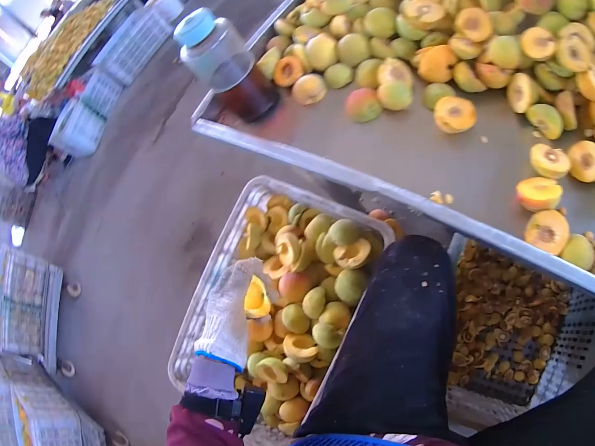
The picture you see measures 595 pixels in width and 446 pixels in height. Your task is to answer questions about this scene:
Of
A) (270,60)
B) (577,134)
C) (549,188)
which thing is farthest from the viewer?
(270,60)

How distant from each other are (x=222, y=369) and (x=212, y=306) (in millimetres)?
81

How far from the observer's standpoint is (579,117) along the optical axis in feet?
1.131

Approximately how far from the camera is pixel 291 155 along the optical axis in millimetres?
480

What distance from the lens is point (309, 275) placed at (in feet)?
2.068

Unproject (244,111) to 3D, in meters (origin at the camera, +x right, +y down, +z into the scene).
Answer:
(-0.107, -0.213, 0.593)

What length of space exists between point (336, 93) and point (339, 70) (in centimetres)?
4.5

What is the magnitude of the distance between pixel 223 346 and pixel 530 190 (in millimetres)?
437

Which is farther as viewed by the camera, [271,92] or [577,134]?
[271,92]

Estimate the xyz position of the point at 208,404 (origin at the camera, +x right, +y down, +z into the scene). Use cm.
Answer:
(-11.7, 21.7, 33.8)

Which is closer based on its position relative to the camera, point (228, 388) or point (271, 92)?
point (228, 388)

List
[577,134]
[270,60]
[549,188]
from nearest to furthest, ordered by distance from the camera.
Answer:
[549,188] < [577,134] < [270,60]

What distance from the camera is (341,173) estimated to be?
17.40 inches

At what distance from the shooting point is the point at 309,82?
552mm

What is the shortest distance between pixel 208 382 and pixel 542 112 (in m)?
0.578

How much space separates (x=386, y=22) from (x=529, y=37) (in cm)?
26.5

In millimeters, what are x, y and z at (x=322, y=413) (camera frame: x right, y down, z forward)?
(24, 253, 375)

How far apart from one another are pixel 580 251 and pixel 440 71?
1.149 ft

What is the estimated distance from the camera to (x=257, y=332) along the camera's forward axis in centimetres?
63.3

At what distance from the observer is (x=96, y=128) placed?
1.774 meters

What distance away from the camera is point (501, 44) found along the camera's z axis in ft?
1.203

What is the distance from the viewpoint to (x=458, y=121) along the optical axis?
0.411 metres

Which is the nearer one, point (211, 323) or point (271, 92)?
point (211, 323)
